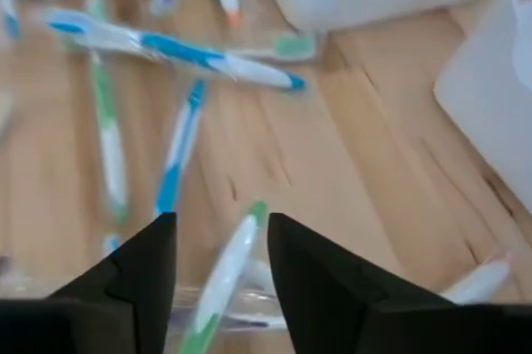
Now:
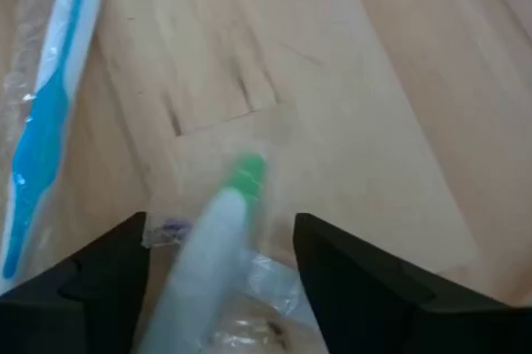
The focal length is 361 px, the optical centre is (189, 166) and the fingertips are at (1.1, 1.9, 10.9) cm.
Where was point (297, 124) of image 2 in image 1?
[300, 197]
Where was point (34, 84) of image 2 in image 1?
[164, 169]
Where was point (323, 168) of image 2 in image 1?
[313, 221]
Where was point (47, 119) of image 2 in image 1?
[171, 186]
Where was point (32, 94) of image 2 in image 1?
[160, 174]
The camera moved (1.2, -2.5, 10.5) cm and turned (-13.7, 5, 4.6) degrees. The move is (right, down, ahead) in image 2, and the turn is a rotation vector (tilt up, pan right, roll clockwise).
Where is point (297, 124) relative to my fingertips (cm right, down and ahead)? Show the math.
Match in image 1: (300, 197)
Lens distortion: small
With the camera's turn undone = (300, 197) rotated by (13.7, -5, -4.6) degrees = (266, 103)
Disparity in x = 266 - 297 = -31 px
Pixels from centre = 266 - 189 = 77 px
Depth = (focal length * move right - pixels from centre * move ahead) / disparity = (361 * 1.2 - 77 * 10.5) / (-31) = (433.2 - 808.5) / (-31) = -375.3 / (-31) = 12.1 cm
Right of the camera = (x - centre x) * depth / focal length = (297 - 189) * 12.1 / 361 = 3.6 cm
Down from the camera = (y - centre y) * depth / focal length = (124 - 166) * 12.1 / 361 = -1.4 cm
From the fingertips = (right, down, depth) - fingertips = (3.6, -1.4, 12.1) - (1.1, 1.9, 10.9) = (2.5, -3.3, 1.2) cm
Between the fingers? no
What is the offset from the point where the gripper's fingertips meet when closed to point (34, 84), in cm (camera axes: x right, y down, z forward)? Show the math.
Match in image 1: (164, 169)
Lens distortion: small
With the camera's turn undone = (164, 169) rotated by (13.7, -5, -4.6) degrees = (128, 84)
Disparity in x = 128 - 34 = 94 px
Pixels from centre = 128 - 189 = -61 px
Depth = (focal length * move right - pixels from centre * move ahead) / disparity = (361 * 1.2 - (-61) * 10.5) / 94 = (433.2 - (-640.5)) / 94 = 1073.7 / 94 = 11.4 cm
Right of the camera = (x - centre x) * depth / focal length = (34 - 189) * 11.4 / 361 = -4.9 cm
Down from the camera = (y - centre y) * depth / focal length = (84 - 166) * 11.4 / 361 = -2.6 cm
From the fingertips = (right, down, depth) - fingertips = (-4.9, -2.6, 11.4) - (1.1, 1.9, 10.9) = (-6.0, -4.5, 0.5) cm
Between the fingers? no
